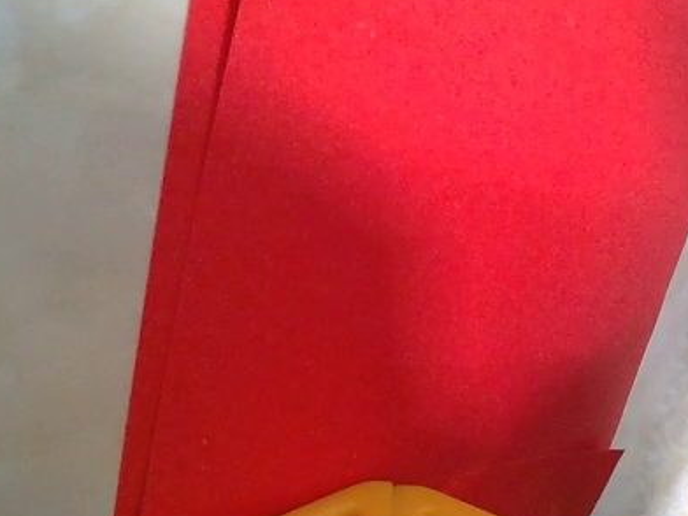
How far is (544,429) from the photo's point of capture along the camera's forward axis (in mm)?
114

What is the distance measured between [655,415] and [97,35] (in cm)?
13.6

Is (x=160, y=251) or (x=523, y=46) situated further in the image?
(x=523, y=46)

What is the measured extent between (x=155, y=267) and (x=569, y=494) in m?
0.10

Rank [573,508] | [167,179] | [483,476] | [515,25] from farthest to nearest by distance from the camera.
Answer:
1. [573,508]
2. [483,476]
3. [515,25]
4. [167,179]

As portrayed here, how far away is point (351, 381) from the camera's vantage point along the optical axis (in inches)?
3.25

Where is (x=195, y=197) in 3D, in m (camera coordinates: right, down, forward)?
(-0.013, -0.005, 0.064)

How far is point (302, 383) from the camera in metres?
0.08

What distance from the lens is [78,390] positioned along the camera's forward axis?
0.204 feet

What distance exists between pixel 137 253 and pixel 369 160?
26mm

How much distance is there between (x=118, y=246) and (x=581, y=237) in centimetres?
7.1

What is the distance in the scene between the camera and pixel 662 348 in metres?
0.14

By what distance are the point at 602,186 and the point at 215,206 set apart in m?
0.07

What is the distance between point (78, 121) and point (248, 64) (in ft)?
0.05

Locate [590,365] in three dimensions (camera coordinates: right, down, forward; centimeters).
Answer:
(4.3, 1.9, 11.7)

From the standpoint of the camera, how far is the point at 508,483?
0.366ft

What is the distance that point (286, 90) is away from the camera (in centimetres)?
6.6

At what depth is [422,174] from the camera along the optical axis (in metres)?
0.08

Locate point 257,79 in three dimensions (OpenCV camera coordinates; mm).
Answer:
(-8, -16, 64)

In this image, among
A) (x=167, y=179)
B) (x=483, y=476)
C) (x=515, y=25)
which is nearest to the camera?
(x=167, y=179)

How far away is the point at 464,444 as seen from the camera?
0.10 m

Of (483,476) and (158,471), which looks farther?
(483,476)
